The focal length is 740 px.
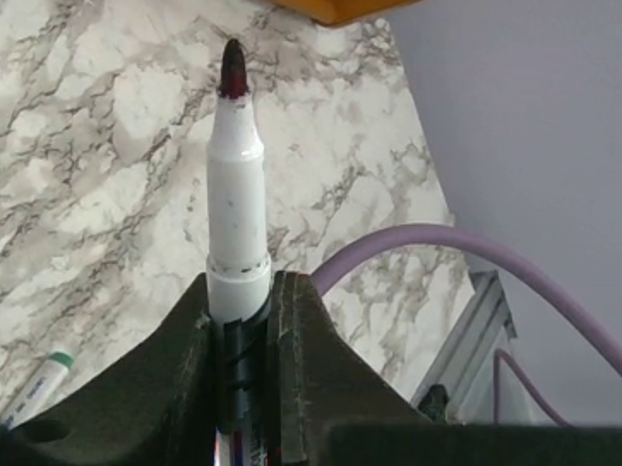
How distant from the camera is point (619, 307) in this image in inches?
32.49

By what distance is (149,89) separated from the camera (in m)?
0.447

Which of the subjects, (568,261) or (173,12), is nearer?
(173,12)

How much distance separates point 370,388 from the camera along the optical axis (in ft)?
0.290

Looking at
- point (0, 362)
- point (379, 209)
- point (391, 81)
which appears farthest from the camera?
point (391, 81)

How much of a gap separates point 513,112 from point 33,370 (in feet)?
1.921

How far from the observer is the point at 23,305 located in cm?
35.3

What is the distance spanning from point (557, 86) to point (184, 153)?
44.9 centimetres

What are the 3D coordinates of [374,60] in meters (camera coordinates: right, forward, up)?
(0.061, 0.716, 0.167)

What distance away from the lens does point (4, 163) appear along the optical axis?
13.94 inches

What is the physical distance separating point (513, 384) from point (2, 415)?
68.4 centimetres

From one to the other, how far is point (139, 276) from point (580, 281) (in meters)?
0.571

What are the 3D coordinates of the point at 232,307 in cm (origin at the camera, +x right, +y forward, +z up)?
(-1.2, 11.4, -1.1)

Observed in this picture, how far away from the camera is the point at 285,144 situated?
56.3cm

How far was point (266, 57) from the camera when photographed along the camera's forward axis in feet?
1.833

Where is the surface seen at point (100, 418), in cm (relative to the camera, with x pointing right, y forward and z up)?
(-2.2, 7.6, -1.9)

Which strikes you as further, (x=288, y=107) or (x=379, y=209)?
(x=379, y=209)

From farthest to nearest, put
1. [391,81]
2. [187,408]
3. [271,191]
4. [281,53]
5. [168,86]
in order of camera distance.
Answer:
[391,81] > [281,53] > [271,191] > [168,86] > [187,408]

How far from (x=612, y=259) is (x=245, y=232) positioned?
0.774 m

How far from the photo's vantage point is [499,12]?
0.748 metres

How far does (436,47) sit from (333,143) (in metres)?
0.238

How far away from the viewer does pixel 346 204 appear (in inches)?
24.75
